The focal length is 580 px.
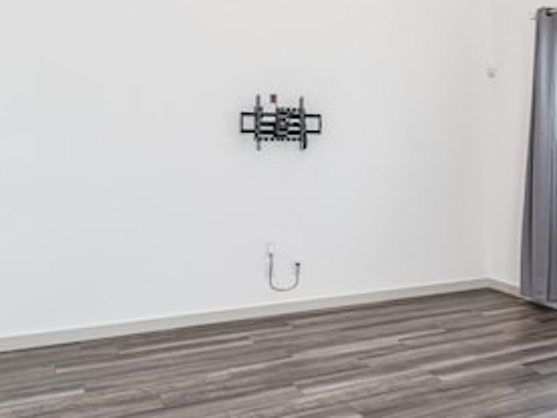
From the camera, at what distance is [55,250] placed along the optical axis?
12.9 feet

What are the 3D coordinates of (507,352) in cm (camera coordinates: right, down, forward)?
(146, 90, 359)

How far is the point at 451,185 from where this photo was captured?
5.05 meters

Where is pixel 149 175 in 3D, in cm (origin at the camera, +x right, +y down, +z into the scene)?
(-87, -25, 410)

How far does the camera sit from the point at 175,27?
159 inches

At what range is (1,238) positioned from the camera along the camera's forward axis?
12.6ft

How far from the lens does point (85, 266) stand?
4.02 metres

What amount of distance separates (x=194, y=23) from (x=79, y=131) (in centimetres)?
109

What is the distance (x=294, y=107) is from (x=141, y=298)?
69.8 inches

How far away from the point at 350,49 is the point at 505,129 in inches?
63.7

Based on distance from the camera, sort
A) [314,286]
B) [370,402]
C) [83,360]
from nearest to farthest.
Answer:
1. [370,402]
2. [83,360]
3. [314,286]

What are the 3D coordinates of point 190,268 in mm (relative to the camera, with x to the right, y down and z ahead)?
(-613, 408, 4276)

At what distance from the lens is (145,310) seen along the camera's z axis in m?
4.19

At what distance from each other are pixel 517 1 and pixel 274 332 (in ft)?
11.4

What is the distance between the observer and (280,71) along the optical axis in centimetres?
436

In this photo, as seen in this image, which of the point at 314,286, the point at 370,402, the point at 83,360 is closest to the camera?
the point at 370,402

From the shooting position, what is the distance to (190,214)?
423cm

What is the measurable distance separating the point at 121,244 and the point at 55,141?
2.63 ft

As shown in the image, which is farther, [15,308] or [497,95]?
[497,95]

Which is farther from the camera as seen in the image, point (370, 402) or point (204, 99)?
point (204, 99)

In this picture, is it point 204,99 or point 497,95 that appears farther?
point 497,95

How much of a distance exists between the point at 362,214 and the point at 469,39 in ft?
6.22

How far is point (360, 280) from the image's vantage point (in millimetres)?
4797
